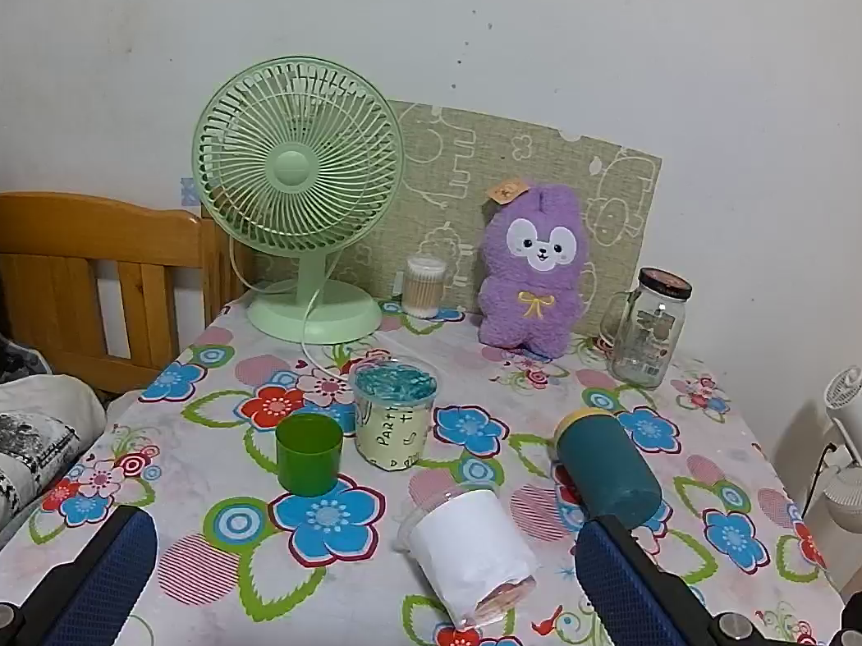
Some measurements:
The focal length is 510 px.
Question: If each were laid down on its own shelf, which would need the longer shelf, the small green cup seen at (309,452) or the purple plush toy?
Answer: The purple plush toy.

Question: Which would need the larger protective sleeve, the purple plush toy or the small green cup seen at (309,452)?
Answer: The purple plush toy.

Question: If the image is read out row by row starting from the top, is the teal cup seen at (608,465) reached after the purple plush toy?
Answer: Yes.

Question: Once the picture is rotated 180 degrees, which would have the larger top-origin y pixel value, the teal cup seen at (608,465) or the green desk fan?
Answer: The green desk fan.

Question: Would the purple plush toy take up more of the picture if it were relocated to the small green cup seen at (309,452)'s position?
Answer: Yes.

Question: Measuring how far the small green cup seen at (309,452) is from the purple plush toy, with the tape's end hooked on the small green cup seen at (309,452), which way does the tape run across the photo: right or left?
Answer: Right.

